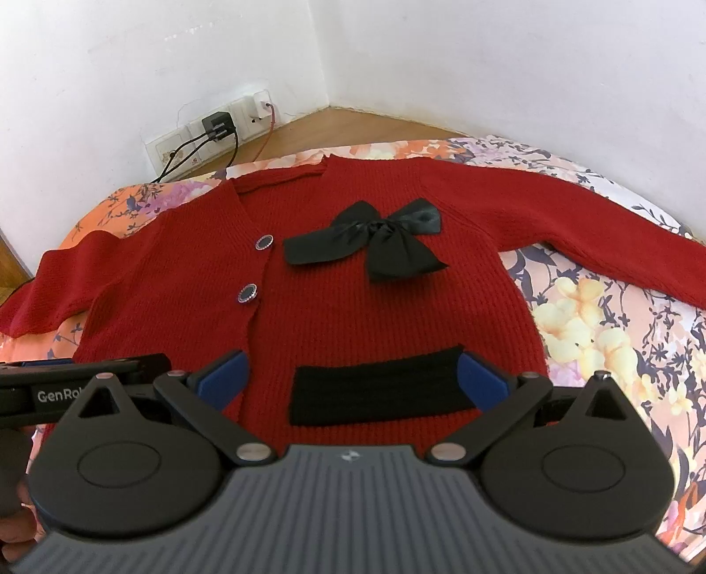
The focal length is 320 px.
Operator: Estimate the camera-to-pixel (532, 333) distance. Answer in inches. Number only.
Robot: 7.9
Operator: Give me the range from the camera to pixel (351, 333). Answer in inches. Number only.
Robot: 9.4
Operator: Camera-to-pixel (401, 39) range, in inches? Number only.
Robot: 18.1
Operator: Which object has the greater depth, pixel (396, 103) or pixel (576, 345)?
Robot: pixel (396, 103)
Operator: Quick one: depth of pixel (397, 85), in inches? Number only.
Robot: 21.3
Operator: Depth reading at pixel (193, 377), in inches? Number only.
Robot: 3.5
